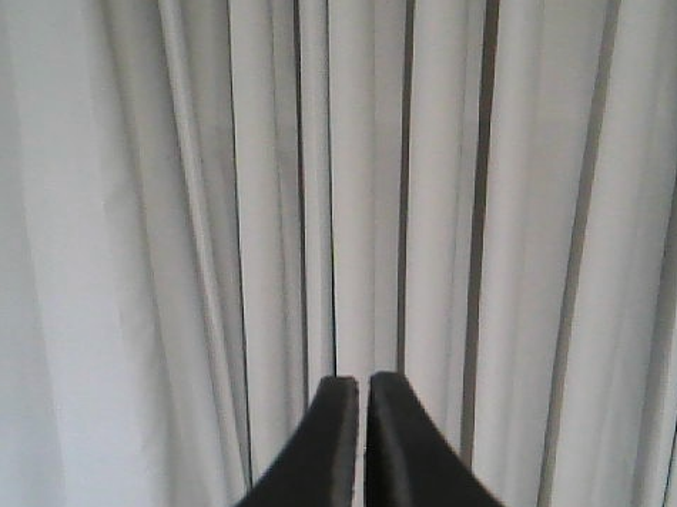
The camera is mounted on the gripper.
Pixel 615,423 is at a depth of 1107 millimeters.
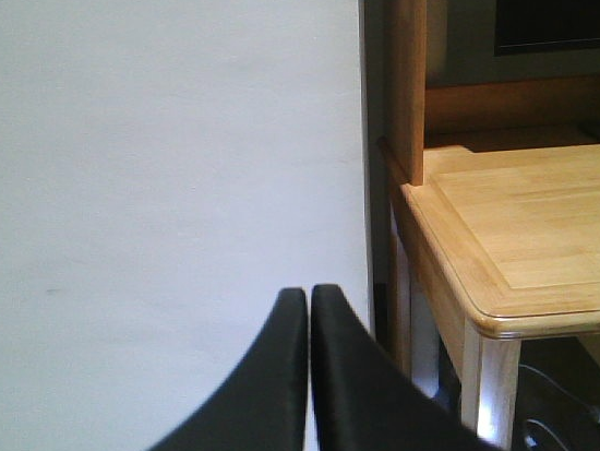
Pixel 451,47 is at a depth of 949 millimeters.
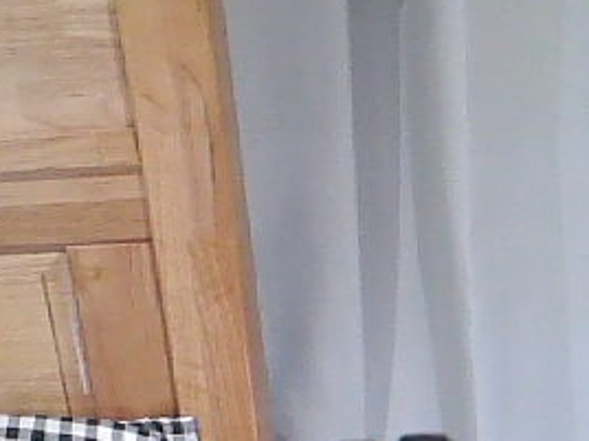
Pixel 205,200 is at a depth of 782 millimeters.
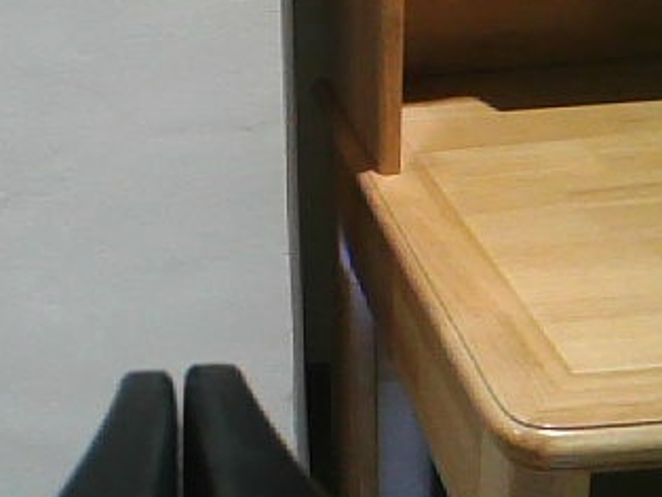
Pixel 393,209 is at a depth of 714 millimeters.
